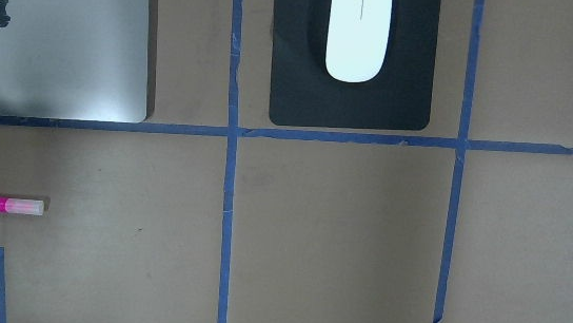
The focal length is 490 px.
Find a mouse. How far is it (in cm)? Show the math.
Position in the image: (358, 29)
Edge pixels: (329, 18), (390, 24)
Size in the image = √((390 − 329)² + (24 − 18)²) = 61 px
Actual size ≈ 5.9 cm
Distance = focal length × actual size / size in the image = 490 × 5.9 / 61 = 47.4 cm
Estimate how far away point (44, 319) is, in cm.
54.9
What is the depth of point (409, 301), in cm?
54.1
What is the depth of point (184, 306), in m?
0.545
